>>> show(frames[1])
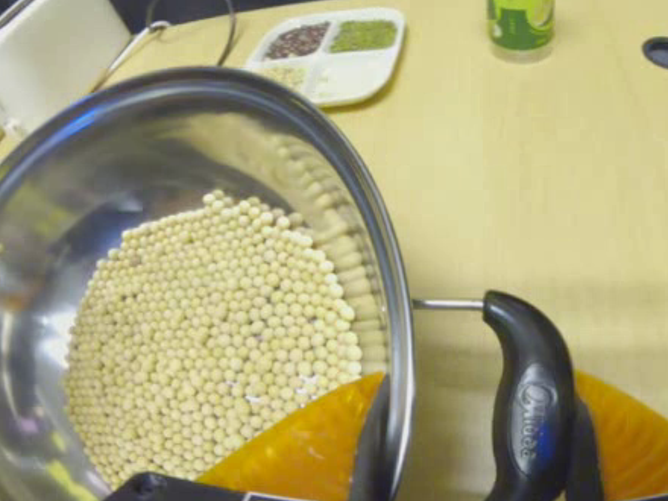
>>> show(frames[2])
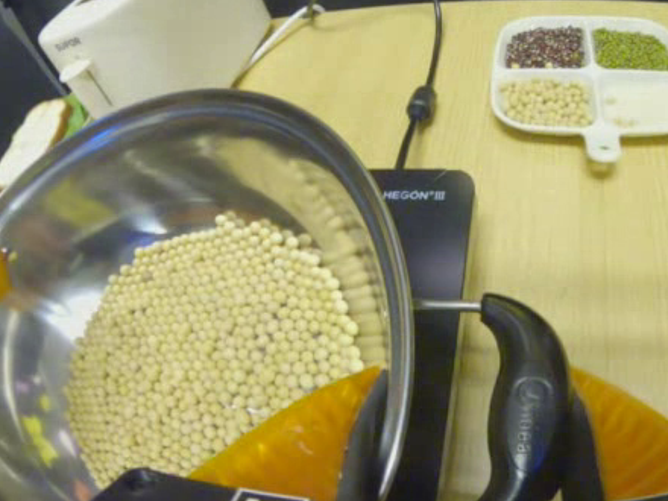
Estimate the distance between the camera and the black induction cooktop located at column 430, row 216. Approx. 24.0 cm.
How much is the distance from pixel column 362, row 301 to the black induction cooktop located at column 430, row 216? Approx. 7.1 cm.
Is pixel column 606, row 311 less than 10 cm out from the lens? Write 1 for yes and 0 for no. 0
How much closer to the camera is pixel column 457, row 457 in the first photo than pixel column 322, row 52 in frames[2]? 21.7 cm.
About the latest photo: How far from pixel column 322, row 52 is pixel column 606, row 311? Approx. 38.3 cm.
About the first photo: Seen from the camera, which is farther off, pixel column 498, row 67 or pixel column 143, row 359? Pixel column 498, row 67.
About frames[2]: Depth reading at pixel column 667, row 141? Approx. 27.5 cm.
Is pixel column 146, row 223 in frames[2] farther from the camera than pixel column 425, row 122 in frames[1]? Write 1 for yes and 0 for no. 0
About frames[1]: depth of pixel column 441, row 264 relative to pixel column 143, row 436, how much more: Approx. 9.6 cm.
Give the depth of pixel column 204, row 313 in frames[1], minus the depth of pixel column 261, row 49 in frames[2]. -24.8 cm.
